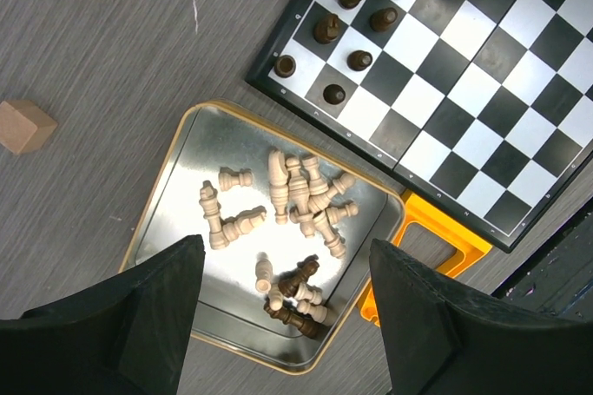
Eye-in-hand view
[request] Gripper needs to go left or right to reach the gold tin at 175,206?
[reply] left
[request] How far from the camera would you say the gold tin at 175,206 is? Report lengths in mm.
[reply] roughly 332 millimetres
